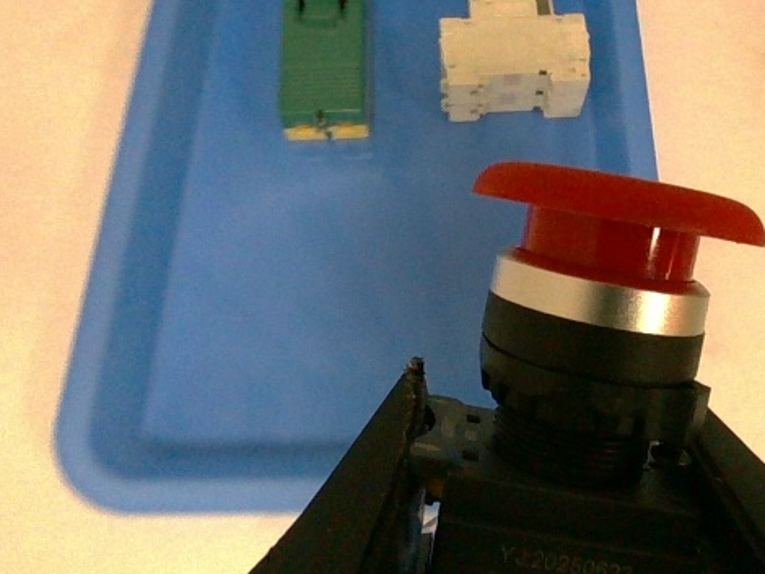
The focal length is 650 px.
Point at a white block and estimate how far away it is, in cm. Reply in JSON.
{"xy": [515, 69], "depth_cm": 32.7}
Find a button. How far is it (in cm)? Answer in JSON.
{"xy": [599, 326], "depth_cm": 7.5}
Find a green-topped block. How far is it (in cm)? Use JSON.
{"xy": [323, 49], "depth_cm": 33.4}
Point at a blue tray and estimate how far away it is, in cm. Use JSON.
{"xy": [201, 247], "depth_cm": 32.3}
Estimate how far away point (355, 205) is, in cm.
33.5
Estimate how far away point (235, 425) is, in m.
0.291
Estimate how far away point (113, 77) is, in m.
0.359
